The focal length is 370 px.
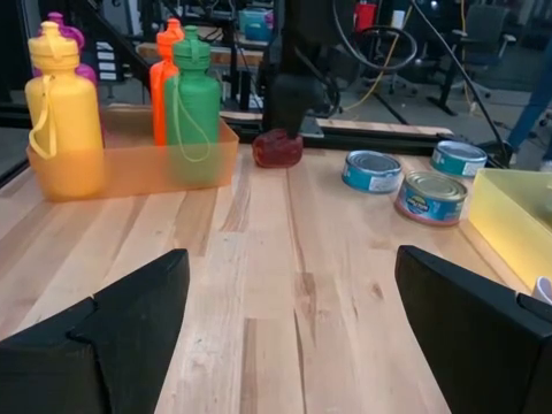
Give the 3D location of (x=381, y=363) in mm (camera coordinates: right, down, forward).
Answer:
(82, 123, 294)

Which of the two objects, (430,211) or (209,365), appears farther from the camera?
(430,211)

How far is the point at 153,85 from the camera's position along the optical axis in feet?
1.705

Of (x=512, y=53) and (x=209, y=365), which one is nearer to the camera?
(x=209, y=365)

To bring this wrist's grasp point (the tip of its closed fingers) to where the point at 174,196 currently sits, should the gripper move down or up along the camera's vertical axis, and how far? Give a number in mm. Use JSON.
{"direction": "up", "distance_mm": 32}

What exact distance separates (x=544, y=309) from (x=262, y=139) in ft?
1.705

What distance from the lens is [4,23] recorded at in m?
2.882

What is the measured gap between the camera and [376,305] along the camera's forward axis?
350mm

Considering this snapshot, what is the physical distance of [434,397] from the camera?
27.3 centimetres

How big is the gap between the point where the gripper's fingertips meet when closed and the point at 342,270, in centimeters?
29.0

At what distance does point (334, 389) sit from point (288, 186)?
0.317 metres

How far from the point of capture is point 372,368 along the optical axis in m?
0.289

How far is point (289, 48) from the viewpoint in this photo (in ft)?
1.537

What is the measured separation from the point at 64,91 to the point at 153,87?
0.137 meters

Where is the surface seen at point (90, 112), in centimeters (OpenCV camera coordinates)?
(-22.0, -11.3, 43.5)

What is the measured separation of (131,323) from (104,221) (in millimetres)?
392

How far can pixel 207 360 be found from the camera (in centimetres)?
28.1

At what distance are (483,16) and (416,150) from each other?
4211mm

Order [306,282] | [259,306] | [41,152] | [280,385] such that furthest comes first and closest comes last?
[41,152]
[306,282]
[259,306]
[280,385]

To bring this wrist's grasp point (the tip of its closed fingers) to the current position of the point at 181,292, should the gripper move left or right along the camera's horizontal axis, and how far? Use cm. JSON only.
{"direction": "left", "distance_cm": 3.3}

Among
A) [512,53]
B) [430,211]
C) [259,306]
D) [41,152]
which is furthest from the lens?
[512,53]

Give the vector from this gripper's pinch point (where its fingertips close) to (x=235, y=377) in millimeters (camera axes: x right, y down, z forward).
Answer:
(-37, 106, 161)

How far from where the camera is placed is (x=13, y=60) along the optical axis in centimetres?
302.5

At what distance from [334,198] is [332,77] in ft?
0.525

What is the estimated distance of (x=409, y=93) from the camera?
457.4 centimetres

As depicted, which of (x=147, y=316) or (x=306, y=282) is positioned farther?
(x=306, y=282)

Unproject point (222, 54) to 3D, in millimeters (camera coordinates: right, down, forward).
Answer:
(-225, -642, 1562)
